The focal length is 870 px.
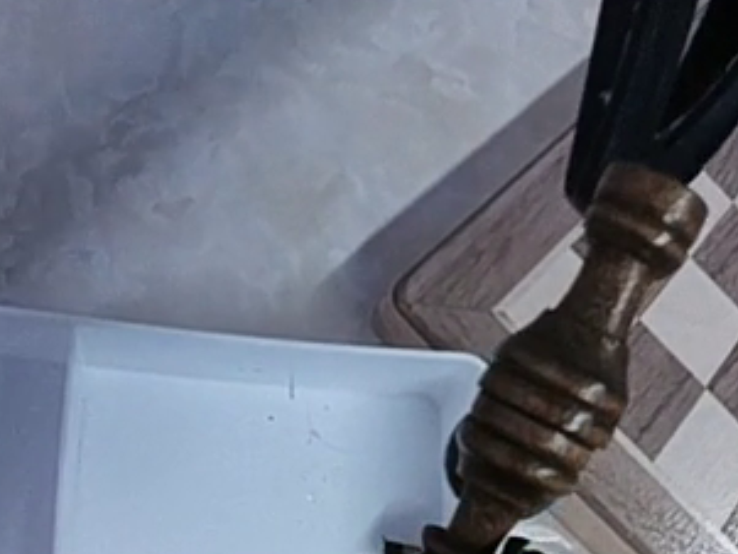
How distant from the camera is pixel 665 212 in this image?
92 mm

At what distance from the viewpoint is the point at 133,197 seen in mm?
247

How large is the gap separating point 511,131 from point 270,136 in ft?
0.270

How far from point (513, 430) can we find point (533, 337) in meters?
0.011

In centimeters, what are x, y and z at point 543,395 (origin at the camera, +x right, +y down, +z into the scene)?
(1.8, 1.3, 9.2)

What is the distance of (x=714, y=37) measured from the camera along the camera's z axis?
123mm

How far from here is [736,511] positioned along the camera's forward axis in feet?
0.760

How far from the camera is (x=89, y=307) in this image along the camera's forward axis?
9.16 inches

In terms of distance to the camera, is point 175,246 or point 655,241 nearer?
point 655,241

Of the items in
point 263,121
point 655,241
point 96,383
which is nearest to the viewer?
point 655,241

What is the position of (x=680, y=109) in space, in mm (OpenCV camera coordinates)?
(44, -23, 116)

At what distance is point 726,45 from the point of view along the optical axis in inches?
4.86

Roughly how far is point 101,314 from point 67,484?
0.163 feet

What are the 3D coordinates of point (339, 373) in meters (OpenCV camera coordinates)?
(-0.008, 0.025, 0.225)

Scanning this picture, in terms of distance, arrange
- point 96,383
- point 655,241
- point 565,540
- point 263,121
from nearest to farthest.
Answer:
point 655,241 < point 96,383 < point 565,540 < point 263,121

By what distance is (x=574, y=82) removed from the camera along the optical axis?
0.303 meters

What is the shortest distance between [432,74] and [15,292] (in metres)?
0.153

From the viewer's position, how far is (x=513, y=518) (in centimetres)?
9.3

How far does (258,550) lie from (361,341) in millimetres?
67

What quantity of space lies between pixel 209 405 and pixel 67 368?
39 millimetres

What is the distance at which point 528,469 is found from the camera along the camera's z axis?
0.091 metres

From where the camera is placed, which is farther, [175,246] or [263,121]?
[263,121]

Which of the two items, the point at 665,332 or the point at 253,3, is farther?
the point at 253,3
